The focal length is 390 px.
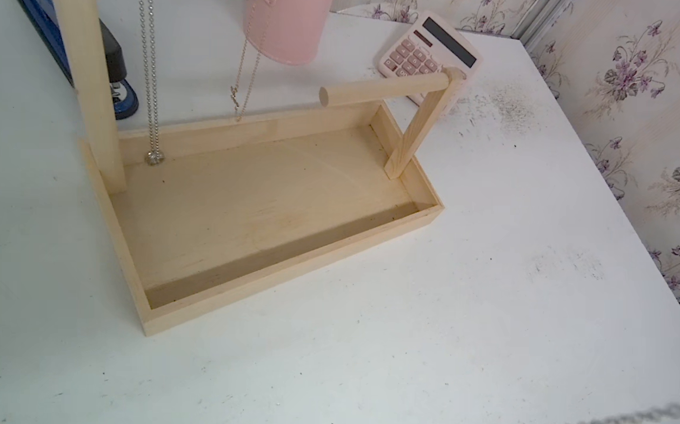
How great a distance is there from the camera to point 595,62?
70.2cm

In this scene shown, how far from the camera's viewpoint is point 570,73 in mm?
745

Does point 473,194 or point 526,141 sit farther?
point 526,141

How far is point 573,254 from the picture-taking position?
52.8 centimetres

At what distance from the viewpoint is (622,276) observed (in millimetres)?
543

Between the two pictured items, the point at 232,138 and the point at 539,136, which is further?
the point at 539,136

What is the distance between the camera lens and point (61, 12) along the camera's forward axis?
0.229m

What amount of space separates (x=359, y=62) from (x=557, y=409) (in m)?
0.486

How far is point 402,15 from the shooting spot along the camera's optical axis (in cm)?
68.8

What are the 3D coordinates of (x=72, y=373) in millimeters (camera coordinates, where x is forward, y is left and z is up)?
(302, 178, -105)

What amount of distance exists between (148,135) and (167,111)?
0.071 meters

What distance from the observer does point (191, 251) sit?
0.365 metres

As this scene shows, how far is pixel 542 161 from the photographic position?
611mm

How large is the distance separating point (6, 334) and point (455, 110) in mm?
539

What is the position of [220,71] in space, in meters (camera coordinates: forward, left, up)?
(0.476, 0.125, 0.143)

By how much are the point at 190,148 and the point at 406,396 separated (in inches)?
11.65

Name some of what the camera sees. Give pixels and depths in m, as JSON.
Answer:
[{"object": "jewelry display stand", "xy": [263, 212], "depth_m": 0.404}, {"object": "table", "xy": [34, 404], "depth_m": 0.288}, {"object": "short dowel", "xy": [382, 94], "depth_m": 0.328}]

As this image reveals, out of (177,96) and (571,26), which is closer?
(177,96)
